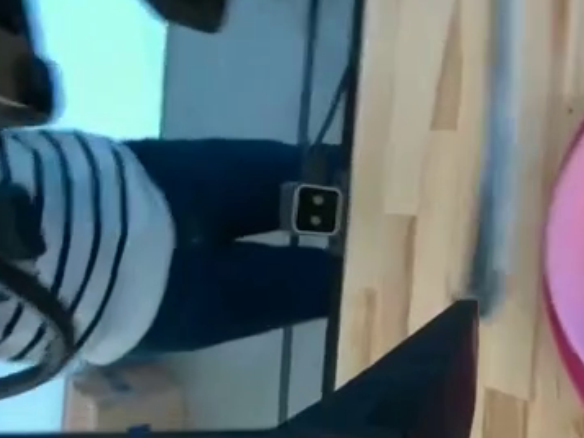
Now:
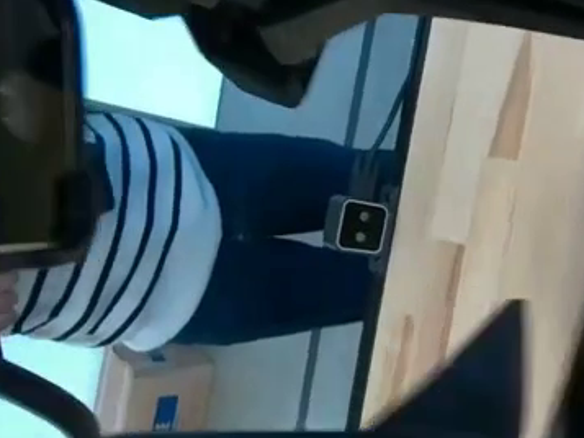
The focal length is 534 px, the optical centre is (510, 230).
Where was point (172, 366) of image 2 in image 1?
[138, 395]
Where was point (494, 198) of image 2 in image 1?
[440, 168]
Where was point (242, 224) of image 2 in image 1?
[196, 228]
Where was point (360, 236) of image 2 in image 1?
[316, 219]
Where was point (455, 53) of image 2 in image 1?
[390, 35]
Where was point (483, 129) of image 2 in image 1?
[423, 105]
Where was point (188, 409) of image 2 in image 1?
hidden
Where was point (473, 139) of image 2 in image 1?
[415, 115]
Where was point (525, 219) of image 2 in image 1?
[470, 183]
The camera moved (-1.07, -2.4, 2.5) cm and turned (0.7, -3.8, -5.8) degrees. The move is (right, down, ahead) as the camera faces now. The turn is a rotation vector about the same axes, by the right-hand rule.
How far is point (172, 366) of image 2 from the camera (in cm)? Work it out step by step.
Same point in image 1: (138, 395)
Lens distortion: small
Corrected for the turn = (138, 395) rotated by (-0.7, 3.8, 5.8) degrees = (173, 360)
Shift in y = 360 − 366 = -6 px, too small to triangulate
Depth by eye ≈ 235.8 cm
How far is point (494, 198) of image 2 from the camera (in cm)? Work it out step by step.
Same point in image 1: (440, 168)
Lens distortion: small
Corrected for the turn = (440, 168) rotated by (-0.7, 3.8, 5.8) degrees = (482, 170)
Shift in y = 170 − 198 = -28 px
Pixels from centre = 170 − 230 = -60 px
Depth = (focal length × move down − pixels from centre × move ahead) ÷ shift = (534 × (-2.4) − (-60) × 2.5) ÷ (-28) = (-1281.6 − (-150)) ÷ (-28) = -1131.6 ÷ (-28) = 40.4 cm
